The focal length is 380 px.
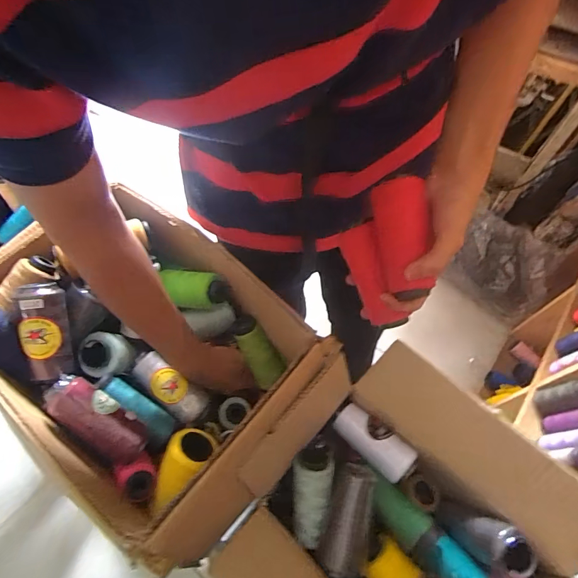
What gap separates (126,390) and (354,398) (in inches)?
11.64

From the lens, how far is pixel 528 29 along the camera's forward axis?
319mm

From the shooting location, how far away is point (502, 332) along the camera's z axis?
1269mm

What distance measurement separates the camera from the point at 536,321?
124.2 centimetres

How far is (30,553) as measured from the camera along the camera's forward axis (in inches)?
34.34

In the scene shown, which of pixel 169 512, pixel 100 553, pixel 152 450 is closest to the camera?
pixel 169 512

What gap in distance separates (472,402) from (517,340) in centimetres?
94.1

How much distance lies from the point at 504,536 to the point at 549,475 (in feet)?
0.269

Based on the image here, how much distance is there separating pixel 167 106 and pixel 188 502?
0.330 metres

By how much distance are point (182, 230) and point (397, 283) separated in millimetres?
297

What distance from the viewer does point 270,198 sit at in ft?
1.375

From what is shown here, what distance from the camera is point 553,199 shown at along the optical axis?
1438 millimetres

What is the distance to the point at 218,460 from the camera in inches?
14.07

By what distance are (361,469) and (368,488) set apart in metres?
0.021

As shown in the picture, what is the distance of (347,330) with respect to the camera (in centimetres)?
76.3

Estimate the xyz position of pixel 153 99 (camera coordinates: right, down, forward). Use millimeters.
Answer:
(-86, -120, 237)

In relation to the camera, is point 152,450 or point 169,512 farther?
point 152,450

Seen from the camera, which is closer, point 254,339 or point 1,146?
point 1,146

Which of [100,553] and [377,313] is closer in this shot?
[377,313]

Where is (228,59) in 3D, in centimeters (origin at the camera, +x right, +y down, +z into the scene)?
(-3.7, -13.7, 22.7)

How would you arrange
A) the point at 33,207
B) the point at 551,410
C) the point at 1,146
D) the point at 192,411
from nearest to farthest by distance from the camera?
1. the point at 1,146
2. the point at 33,207
3. the point at 192,411
4. the point at 551,410

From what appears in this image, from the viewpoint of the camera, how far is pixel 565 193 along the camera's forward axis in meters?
1.410

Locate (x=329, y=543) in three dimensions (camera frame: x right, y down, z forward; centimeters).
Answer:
(4.5, 28.7, 42.2)
